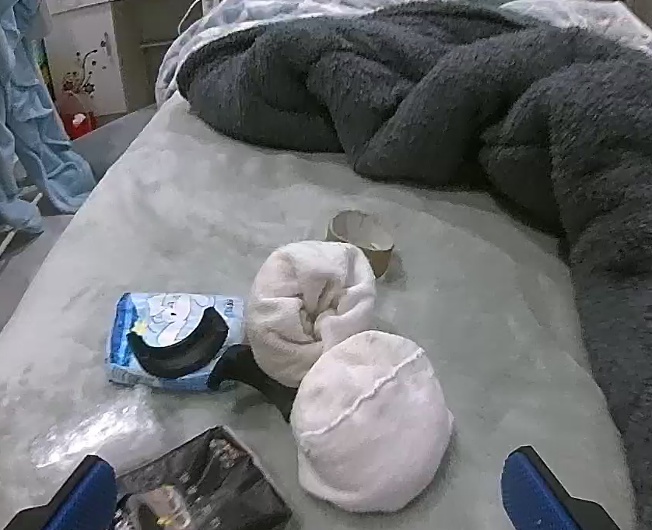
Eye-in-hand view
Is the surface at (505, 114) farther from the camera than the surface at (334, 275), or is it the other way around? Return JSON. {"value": "surface at (505, 114)"}
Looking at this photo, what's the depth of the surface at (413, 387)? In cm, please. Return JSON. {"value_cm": 19.5}
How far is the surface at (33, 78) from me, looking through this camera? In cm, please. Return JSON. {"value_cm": 109.7}
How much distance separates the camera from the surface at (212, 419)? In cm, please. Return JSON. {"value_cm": 22.4}
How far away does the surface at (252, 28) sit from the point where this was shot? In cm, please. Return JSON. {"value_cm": 51.1}
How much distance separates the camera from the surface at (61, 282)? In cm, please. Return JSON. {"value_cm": 31.9}
